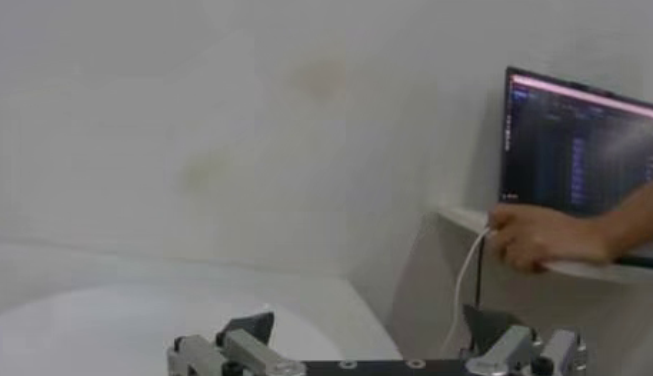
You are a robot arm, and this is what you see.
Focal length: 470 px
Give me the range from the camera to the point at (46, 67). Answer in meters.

About 0.684 m

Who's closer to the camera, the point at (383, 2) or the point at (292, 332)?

The point at (292, 332)

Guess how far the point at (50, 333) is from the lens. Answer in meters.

About 0.435 m

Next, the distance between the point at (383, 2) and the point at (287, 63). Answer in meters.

About 0.183 m

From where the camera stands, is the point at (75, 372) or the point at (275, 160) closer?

The point at (75, 372)

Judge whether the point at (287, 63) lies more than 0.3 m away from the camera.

Yes

